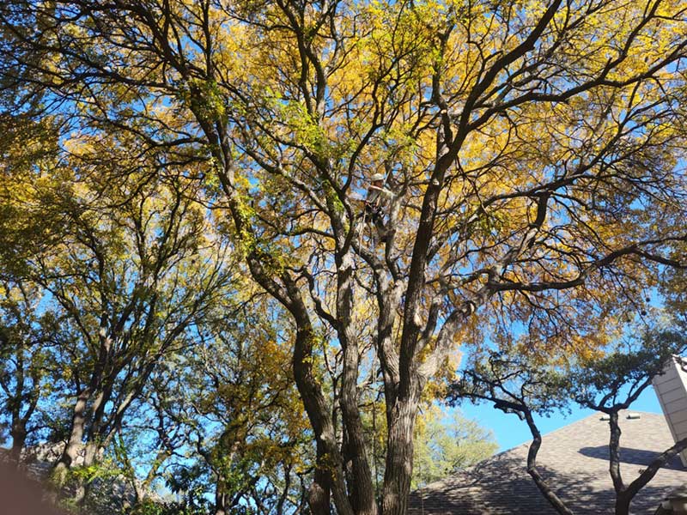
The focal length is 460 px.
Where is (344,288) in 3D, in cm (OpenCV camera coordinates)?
(2, 38, 559)

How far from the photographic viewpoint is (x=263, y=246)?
5332 millimetres

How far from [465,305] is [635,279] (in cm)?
330

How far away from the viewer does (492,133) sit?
8453mm

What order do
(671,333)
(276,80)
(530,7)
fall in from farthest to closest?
1. (671,333)
2. (276,80)
3. (530,7)

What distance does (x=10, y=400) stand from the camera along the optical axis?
10430 millimetres

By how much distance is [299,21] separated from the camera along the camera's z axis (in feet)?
20.4

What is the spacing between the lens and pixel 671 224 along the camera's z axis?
7.14 meters

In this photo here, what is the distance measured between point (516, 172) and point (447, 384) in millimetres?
6047

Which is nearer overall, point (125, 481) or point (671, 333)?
point (125, 481)

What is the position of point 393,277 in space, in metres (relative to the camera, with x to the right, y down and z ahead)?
(0.72, 0.29, 6.65)

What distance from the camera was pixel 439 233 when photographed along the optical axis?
7719mm

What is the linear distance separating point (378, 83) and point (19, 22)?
4232 millimetres

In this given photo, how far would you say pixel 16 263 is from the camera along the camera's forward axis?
732 cm

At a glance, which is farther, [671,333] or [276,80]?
[671,333]

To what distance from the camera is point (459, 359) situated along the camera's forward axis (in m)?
12.3

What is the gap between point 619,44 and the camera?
6.09 m

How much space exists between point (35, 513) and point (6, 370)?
12216 mm

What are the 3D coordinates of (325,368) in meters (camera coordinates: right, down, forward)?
(-0.38, 2.40, 9.99)

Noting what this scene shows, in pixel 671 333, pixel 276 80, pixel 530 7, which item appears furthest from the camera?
pixel 671 333

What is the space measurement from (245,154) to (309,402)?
4108 millimetres

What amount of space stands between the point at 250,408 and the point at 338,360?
2.05m

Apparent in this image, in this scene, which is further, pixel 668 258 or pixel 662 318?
pixel 662 318
